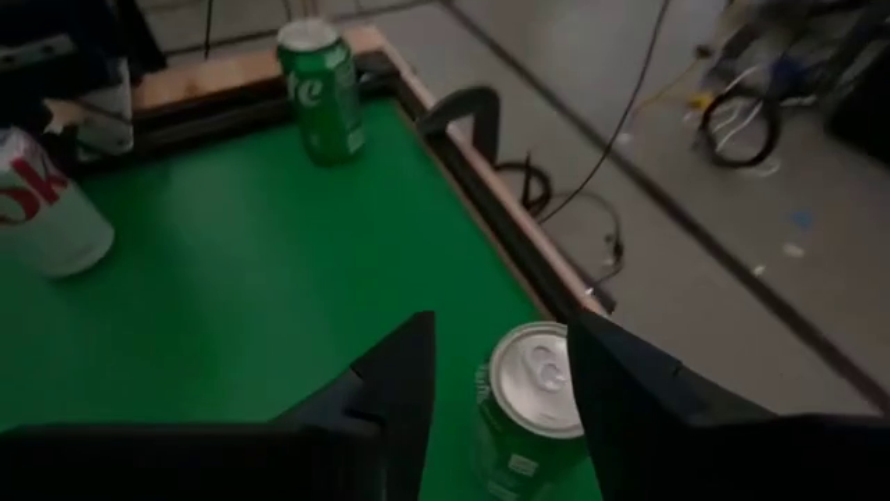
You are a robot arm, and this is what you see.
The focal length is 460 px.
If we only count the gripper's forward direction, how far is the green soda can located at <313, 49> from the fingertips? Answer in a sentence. The along-axis distance from the fingertips to the green soda can located at <313, 49> works out to 0.319 m.
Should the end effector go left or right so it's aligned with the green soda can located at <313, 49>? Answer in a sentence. Aligning the TCP with the green soda can located at <313, 49> requires a shift to the left.
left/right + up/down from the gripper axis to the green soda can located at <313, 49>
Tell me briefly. It's 0.126 m to the left and 0.082 m up.
